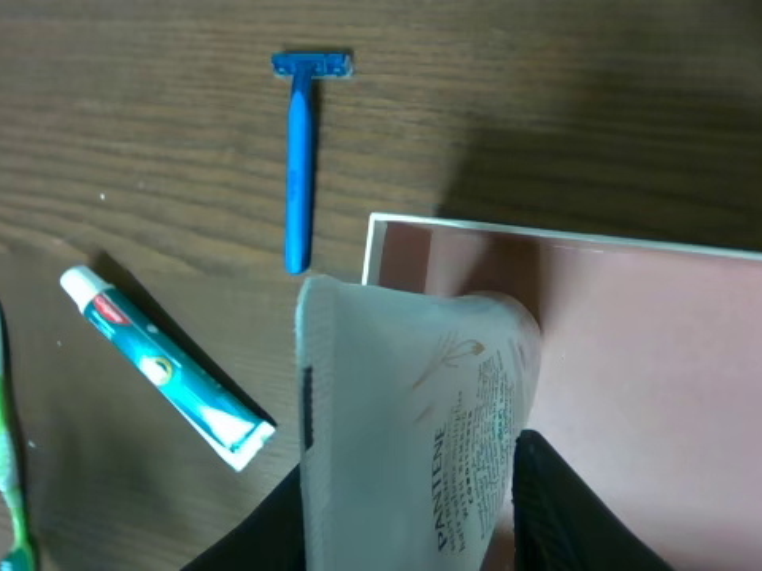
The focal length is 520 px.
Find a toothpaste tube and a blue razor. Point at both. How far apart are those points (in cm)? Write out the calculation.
Toothpaste tube: pixel (235, 430), depth ≈ 27.7 cm
Blue razor: pixel (305, 65), depth ≈ 25.8 cm
Difference in the image plane ≈ 19.4 cm
Depth difference = 27.7 - 25.8 = 1.9 cm
Straight-line distance = sqrt(difference in the image plane^2 + depth difference^2) = sqrt(19.4^2 + 1.9^2) = 19.5 cm
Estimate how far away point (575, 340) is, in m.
0.248
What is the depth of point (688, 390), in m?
0.239
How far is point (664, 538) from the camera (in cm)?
24.3
